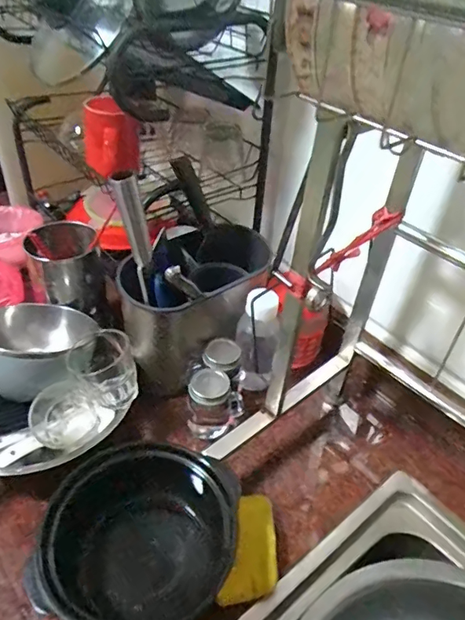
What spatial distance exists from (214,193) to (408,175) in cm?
30.0

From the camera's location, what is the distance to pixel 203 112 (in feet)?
2.376

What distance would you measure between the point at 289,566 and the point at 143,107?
1.936 feet

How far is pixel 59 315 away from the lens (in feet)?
2.090

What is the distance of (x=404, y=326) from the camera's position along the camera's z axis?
649 millimetres

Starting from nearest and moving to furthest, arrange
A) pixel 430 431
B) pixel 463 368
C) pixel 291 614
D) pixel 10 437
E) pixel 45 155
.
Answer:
1. pixel 291 614
2. pixel 10 437
3. pixel 463 368
4. pixel 430 431
5. pixel 45 155

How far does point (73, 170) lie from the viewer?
90.1 centimetres

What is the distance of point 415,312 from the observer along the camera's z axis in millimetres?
630

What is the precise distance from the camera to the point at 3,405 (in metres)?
0.567

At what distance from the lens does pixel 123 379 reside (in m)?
0.555

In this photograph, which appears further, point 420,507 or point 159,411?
point 159,411

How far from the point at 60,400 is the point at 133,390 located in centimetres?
8.4

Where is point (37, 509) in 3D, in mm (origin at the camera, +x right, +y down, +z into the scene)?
(-228, 233, 556)

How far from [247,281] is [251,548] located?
1.031 feet

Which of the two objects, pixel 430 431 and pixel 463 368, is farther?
pixel 430 431

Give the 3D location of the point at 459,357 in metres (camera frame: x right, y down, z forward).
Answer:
(0.278, 0.058, 0.585)

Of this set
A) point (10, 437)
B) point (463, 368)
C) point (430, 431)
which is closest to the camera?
point (10, 437)

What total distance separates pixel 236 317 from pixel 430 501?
0.334 metres

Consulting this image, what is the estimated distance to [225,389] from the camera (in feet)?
1.899

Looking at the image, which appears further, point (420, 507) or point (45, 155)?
point (45, 155)

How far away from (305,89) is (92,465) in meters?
0.424

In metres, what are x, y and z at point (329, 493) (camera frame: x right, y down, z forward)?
(0.119, 0.224, 0.583)

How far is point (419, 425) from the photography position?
663mm
